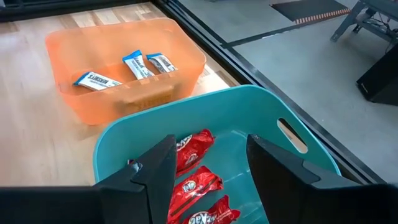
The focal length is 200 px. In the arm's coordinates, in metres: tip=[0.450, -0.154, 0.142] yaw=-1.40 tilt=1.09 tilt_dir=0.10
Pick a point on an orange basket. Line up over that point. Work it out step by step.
Orange basket: at (124, 61)
Spot straight below the gripper: (191, 211)
Gap right in the image ≈ -0.113 m
Gap up in the image ≈ 0.215 m
Image right, in the arm's axes = (cos(yaw), sin(yaw)) = (cos(-1.40), sin(-1.40)) = (0.170, -0.985)
Image up, in the arm's axes = (-sin(yaw), cos(yaw)) = (0.985, 0.170)
Move = gap right × image right + gap up × image up = -0.113 × (0.170, -0.985) + 0.215 × (0.985, 0.170) = (0.193, 0.148) m
New position = tip + move = (0.450, -0.154) + (0.193, 0.148) = (0.643, -0.006) m
Distance to move = √(0.193² + 0.148²) = 0.243 m
Lined up to begin with (within 0.02 m)? 0.243 ≥ 0.02, so no
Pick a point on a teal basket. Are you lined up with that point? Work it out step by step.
Teal basket: at (261, 112)
Spot straight below the gripper: (191, 211)
Gap right in the image ≈ 0.083 m
Gap up in the image ≈ 0.112 m
Image right, in the arm's axes = (cos(yaw), sin(yaw)) = (cos(-1.40), sin(-1.40)) = (0.170, -0.985)
Image up, in the arm's axes = (-sin(yaw), cos(yaw)) = (0.985, 0.170)
Move = gap right × image right + gap up × image up = 0.083 × (0.170, -0.985) + 0.112 × (0.985, 0.170) = (0.124, -0.063) m
New position = tip + move = (0.450, -0.154) + (0.124, -0.063) = (0.574, -0.217) m
Distance to move = √(0.124² + (-0.063)²) = 0.139 m
Lined up (within 0.02 m)? 0.139 ≥ 0.02, so no
